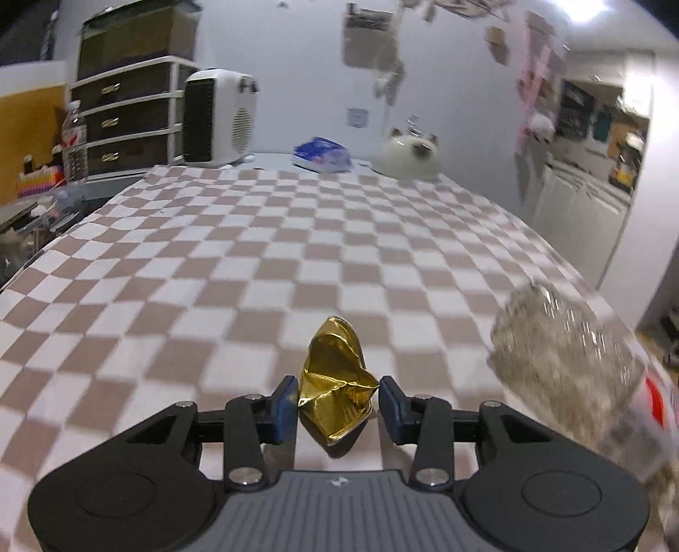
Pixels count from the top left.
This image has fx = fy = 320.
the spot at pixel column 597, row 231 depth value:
60.8 inches
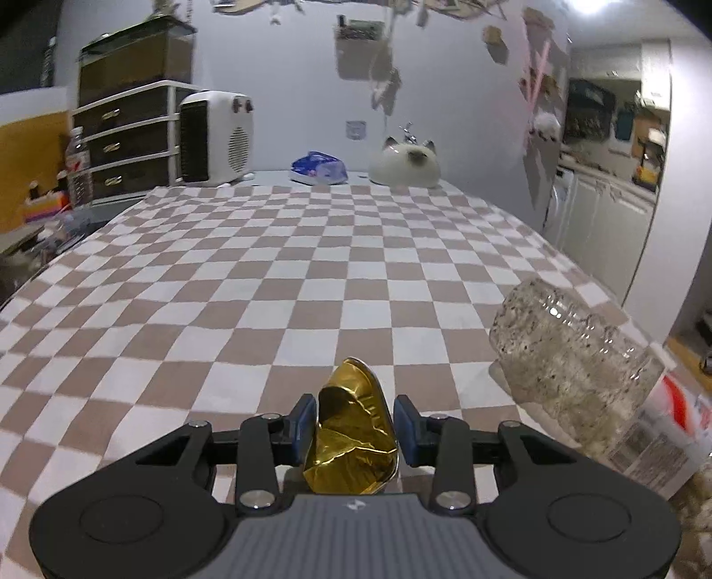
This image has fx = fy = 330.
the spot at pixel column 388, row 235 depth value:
16.3 inches
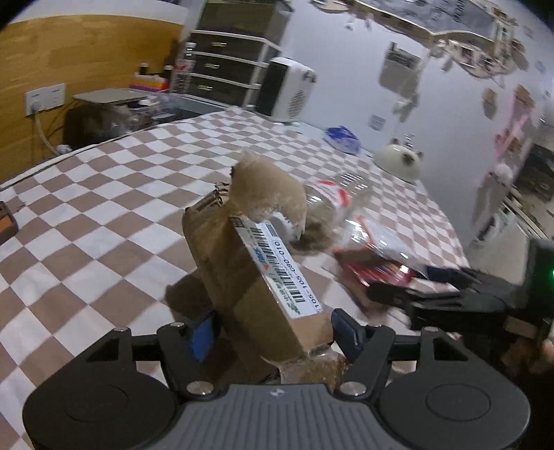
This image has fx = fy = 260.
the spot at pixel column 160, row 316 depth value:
7.2 inches
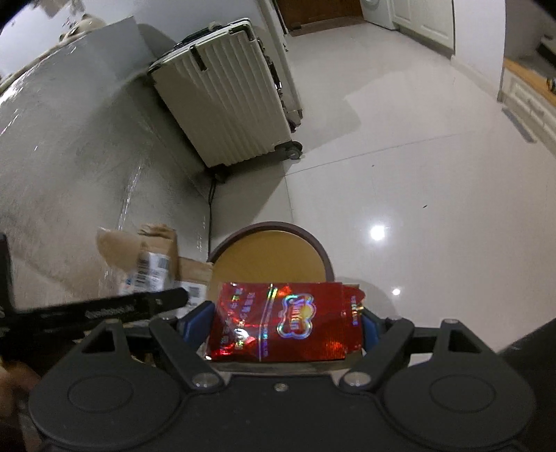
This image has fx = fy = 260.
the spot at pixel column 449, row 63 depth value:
42.3 inches
